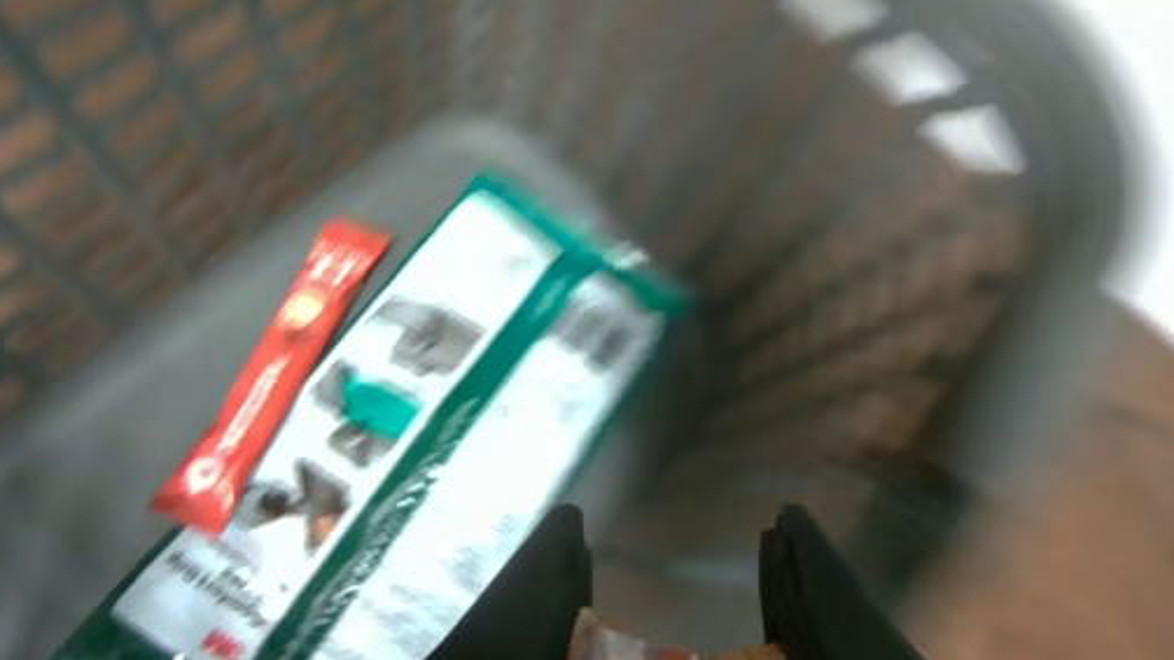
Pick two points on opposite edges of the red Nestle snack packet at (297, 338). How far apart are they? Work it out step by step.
True span ≈ 16.1 cm
Edges: (182, 523), (365, 230)
Apparent span = √((365 − 182)² + (523 − 230)²) = 345 px
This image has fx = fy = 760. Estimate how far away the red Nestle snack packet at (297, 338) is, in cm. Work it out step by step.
Distance from the camera = focal length × true span / apparent span = 760 × 16.1 / 345 = 35.5 cm
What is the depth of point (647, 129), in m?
0.37
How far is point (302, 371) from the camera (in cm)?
36.4
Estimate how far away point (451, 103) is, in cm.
42.7
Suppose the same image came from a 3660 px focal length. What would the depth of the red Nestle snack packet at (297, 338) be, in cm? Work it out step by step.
Distance from the camera = focal length × true span / apparent span = 3660 × 16.1 / 345 = 170.8 cm
